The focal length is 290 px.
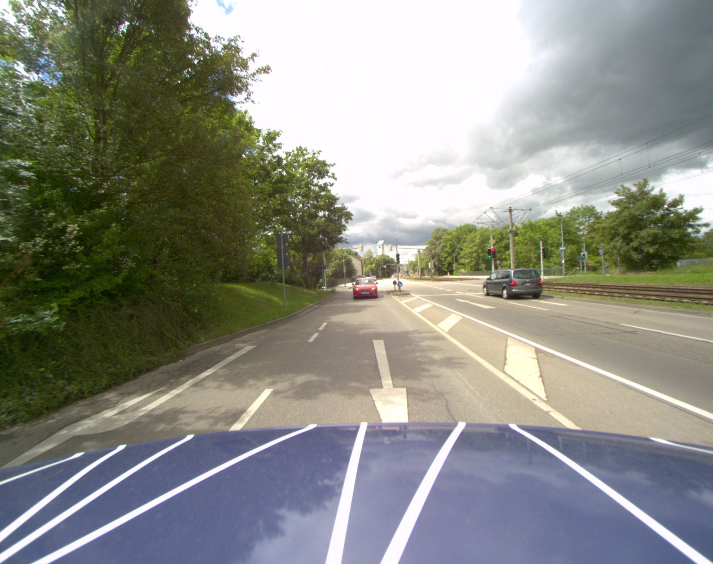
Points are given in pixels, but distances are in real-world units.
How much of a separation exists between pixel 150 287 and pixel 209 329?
221 centimetres

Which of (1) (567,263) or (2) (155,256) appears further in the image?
(1) (567,263)

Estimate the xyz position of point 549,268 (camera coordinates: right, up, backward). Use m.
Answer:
(30.39, 2.12, -44.61)

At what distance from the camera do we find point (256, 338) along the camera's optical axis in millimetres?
8813

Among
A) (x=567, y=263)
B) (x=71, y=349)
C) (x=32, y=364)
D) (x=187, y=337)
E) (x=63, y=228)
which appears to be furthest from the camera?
(x=567, y=263)

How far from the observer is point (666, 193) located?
28607mm

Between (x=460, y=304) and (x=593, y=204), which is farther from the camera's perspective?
(x=593, y=204)

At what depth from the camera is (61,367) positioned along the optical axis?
14.0 ft

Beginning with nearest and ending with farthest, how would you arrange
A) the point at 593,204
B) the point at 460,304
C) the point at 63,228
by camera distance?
the point at 63,228
the point at 460,304
the point at 593,204

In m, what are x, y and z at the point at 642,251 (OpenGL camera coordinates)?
(28.92, 3.07, -28.33)

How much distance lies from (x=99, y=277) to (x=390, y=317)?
28.4ft

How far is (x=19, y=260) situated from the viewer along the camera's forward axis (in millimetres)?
4352

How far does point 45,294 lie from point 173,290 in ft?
7.81

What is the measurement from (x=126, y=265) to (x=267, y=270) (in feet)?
111

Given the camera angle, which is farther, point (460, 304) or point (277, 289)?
point (277, 289)

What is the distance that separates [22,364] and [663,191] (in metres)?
44.3

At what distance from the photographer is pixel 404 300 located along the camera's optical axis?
18.0 meters

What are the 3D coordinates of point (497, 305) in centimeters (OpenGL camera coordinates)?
(672, -110, -1358)

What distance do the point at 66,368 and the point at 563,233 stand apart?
53.7 m

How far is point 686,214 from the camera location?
25890mm

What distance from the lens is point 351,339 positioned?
7775mm

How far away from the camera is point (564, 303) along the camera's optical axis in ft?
42.9

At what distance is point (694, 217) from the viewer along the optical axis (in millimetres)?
25831
